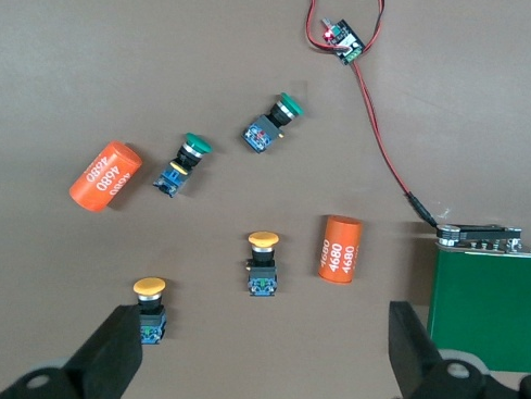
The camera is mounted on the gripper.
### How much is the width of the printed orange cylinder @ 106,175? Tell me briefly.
That'd be about 0.045 meters.

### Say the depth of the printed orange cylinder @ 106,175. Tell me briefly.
0.504 meters or so.

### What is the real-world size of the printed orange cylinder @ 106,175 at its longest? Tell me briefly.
Around 0.088 meters, longest side.

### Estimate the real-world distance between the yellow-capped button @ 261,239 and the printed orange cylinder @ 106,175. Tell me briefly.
Best guess: 0.204 meters.

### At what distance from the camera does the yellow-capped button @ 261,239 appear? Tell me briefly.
The yellow-capped button @ 261,239 sits about 0.535 meters away.

